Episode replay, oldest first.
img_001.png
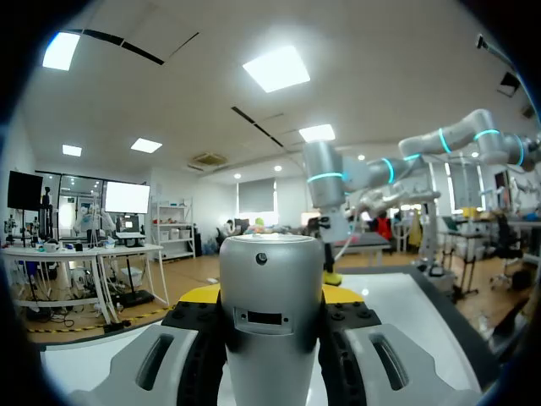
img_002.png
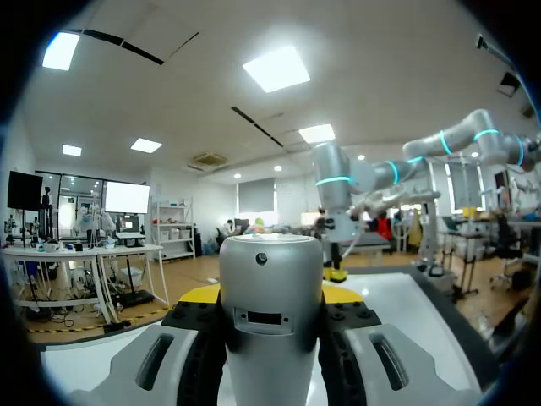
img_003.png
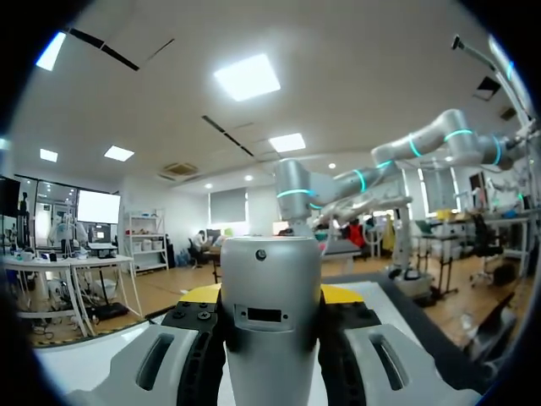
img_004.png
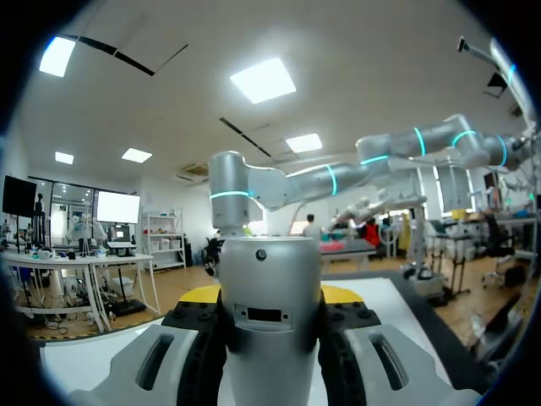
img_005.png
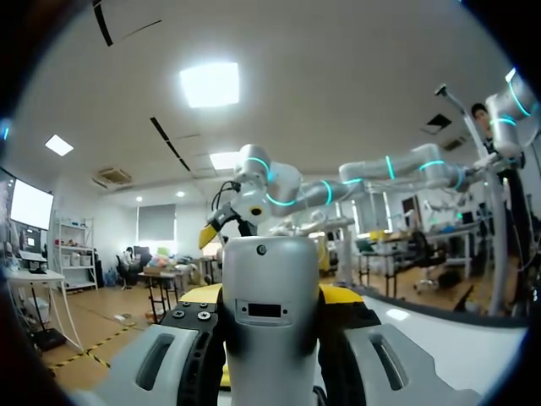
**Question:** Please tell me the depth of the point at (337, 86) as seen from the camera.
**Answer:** approx. 1.7 metres

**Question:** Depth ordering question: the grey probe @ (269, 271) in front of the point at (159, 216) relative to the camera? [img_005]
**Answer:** yes

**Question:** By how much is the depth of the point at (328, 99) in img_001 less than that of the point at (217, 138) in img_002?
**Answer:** 1.1 metres

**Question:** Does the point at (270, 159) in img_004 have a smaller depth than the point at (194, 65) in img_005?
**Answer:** no

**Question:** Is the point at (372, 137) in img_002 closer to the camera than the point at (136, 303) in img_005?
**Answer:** no

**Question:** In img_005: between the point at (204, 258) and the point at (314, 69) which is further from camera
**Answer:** the point at (204, 258)

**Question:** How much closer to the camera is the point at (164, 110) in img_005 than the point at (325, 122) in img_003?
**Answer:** 1.0 metres

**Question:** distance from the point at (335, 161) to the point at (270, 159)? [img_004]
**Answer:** approx. 1.5 metres

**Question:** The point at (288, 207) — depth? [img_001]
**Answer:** approx. 5.4 metres

